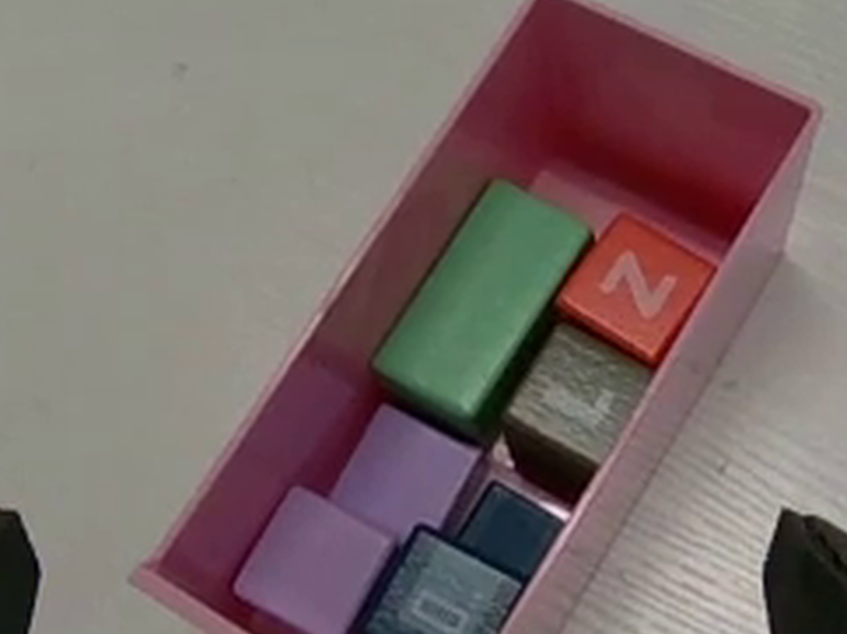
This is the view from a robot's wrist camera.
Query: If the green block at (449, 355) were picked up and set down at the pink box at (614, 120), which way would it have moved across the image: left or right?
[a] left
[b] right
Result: b
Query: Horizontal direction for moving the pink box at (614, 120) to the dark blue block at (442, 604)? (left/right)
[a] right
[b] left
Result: b
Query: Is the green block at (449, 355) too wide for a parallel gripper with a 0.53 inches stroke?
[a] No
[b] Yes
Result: b
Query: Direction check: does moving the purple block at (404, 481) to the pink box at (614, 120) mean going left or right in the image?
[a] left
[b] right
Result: b
